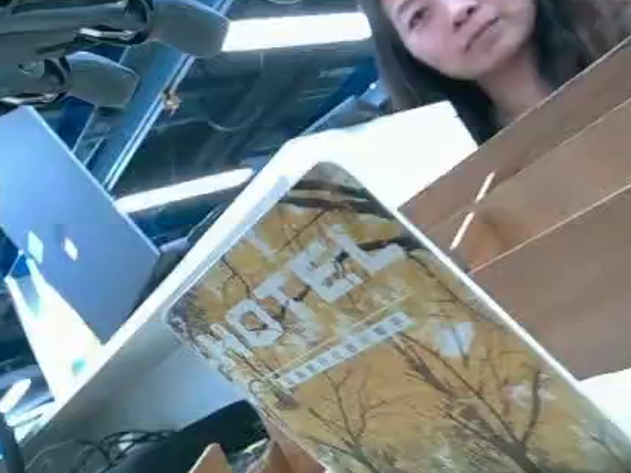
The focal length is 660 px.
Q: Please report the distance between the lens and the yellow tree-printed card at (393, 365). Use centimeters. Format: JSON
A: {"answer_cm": 9.1}
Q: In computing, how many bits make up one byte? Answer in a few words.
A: Eight bits
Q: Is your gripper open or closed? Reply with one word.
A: Open
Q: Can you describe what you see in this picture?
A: A tilted view shows a yellow tree-printed card with the word HOTEL on it, next to brown box-like panels, with a dark-haired person, a grey panel that looks like a laptop lid and ceiling lights behind.
